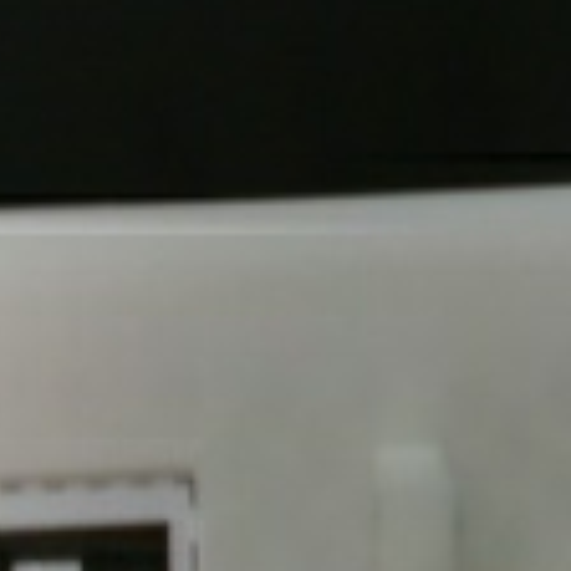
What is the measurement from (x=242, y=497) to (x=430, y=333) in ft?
0.07

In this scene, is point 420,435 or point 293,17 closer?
point 420,435

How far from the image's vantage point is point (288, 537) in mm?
84

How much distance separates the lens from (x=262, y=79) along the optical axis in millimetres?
162

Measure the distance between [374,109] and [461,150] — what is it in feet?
0.06

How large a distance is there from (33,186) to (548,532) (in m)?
0.11

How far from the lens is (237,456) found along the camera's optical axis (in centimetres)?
8.5

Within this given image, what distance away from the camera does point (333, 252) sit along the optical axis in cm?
8.4

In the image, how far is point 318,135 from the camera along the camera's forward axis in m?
0.16

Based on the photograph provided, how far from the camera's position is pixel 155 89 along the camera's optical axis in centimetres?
16.2

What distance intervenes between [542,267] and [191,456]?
0.04 metres

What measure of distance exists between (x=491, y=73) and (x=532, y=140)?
11 millimetres

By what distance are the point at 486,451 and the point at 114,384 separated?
1.54 inches

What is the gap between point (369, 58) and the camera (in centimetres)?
16.3

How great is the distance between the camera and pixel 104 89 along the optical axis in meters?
0.16

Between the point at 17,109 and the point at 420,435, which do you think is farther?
the point at 17,109

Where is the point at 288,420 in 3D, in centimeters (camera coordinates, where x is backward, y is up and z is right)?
(-8.4, -0.8, 0.0)

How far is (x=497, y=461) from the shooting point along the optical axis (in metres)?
0.08

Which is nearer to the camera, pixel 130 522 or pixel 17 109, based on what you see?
pixel 130 522

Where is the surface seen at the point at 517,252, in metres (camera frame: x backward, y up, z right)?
(-0.082, 0.002, 0.024)

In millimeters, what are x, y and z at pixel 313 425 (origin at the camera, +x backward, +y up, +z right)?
(-84, -8, 3)
